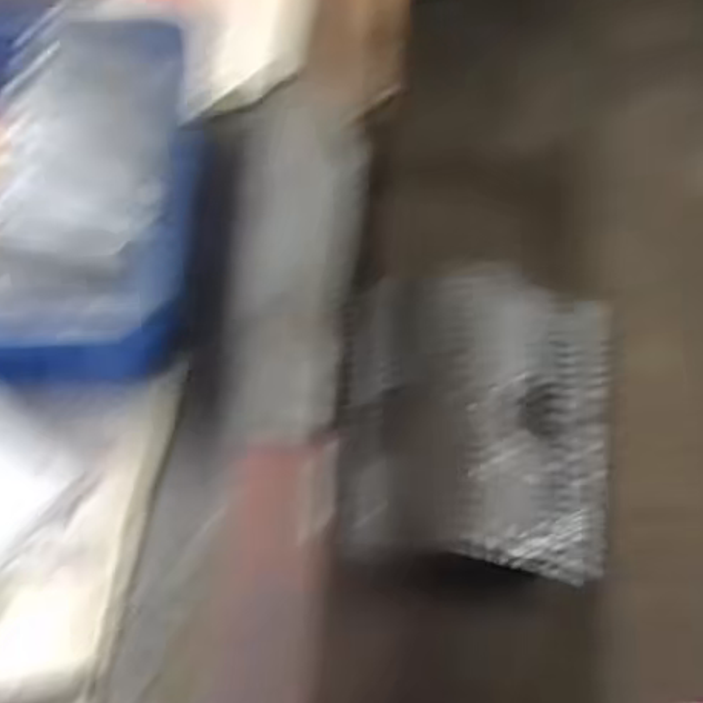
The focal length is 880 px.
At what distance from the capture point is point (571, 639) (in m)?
1.140

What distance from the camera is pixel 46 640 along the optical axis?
0.423m

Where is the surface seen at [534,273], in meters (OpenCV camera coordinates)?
(0.294, -0.113, 1.514)

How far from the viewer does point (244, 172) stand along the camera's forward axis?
64.0 cm

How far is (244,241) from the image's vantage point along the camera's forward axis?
0.605 meters

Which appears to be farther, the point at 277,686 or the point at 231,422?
the point at 231,422

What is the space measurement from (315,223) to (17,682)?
355 millimetres

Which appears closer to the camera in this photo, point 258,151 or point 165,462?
point 165,462

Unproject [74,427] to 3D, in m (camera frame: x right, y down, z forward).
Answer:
(-0.160, 0.045, 0.497)

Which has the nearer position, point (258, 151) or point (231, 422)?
point (231, 422)

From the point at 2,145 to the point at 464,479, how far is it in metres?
0.690

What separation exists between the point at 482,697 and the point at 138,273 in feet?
2.543

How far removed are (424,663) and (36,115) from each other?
2.531 ft

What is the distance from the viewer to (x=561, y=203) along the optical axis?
153.8cm

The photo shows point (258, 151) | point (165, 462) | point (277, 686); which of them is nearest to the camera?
point (277, 686)

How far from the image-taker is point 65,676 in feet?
1.348

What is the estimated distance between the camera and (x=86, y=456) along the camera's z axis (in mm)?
494

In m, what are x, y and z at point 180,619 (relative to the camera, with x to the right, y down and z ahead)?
(-0.089, 0.138, 0.430)

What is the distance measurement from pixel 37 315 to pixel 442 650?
748 millimetres

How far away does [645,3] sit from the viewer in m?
2.243

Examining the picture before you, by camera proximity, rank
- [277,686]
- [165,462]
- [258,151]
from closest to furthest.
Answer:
[277,686] < [165,462] < [258,151]

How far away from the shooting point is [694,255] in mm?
2246

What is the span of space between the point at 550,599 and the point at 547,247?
61.6cm
